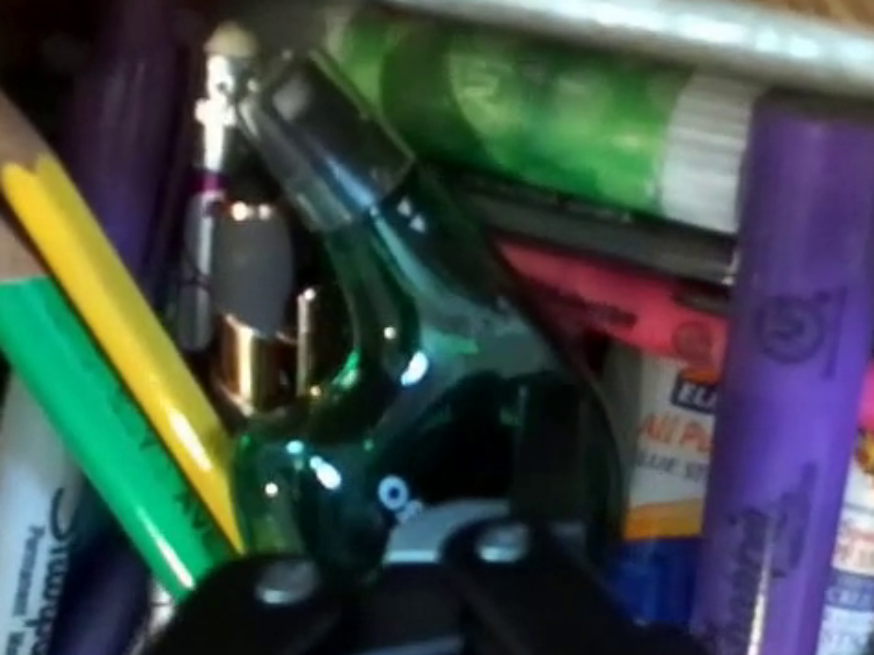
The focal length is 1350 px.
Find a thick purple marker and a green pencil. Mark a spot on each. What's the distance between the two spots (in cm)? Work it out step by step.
Thick purple marker: pixel (823, 142), depth: about 14.8 cm
Green pencil: pixel (30, 322), depth: about 15.7 cm
Offset in the image plane: about 9.2 cm
Depth offset = 15.7 - 14.8 = 0.9 cm
Total distance = sqrt(offset in the image plane^2 + depth offset^2) = sqrt(9.2^2 + 0.9^2) = 9.2 cm
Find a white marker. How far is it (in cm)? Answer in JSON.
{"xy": [37, 482], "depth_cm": 17.5}
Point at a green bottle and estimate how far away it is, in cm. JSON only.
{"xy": [455, 414], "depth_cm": 15.9}
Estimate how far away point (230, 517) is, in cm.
16.3
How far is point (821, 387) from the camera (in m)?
0.158
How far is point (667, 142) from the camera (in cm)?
16.3
